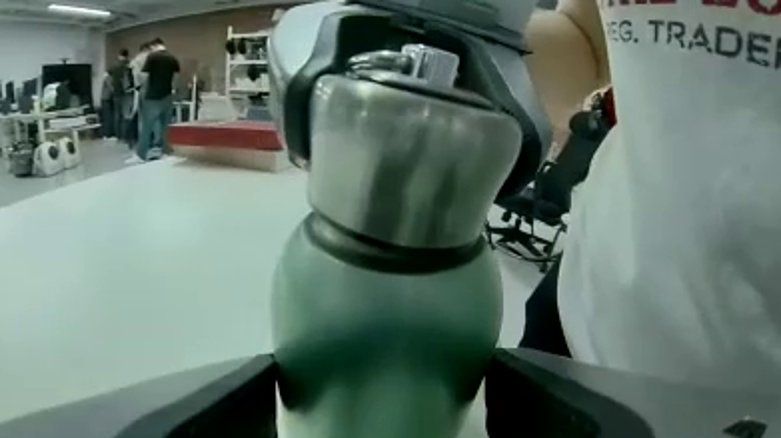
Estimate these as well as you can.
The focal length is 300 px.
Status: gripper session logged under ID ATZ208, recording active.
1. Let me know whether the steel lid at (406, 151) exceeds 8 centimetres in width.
Nope.
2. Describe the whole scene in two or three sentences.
A green bottle with a metallic top is held between dark gripper fingers close to the camera, above a white surface. A person in a white printed shirt is on the right, with an office chair behind them. In the background, people are standing in a room with shelves and computer equipment.
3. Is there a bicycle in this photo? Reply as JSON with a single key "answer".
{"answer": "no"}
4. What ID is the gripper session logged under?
ATZ208
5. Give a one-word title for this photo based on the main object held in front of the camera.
Bottle
